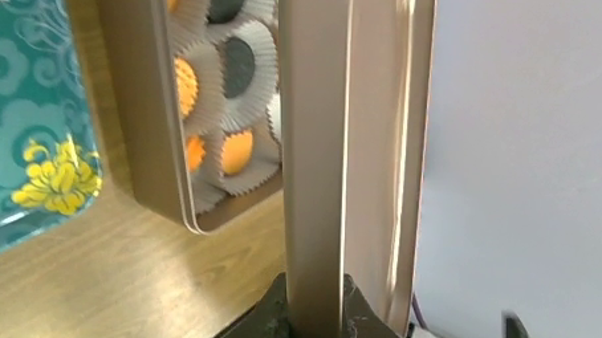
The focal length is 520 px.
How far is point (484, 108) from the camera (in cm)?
71.4
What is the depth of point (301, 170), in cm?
9.3
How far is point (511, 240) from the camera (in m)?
0.79
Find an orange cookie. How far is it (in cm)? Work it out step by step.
Position in the image: (238, 149)
Edges: (237, 134), (237, 172)
Size in the image = 172 − 134 = 38 px
True size ≈ 3.2 cm
Distance = focal length × true size ÷ size in the image = 520 × 3.2 ÷ 38 = 43.8 cm
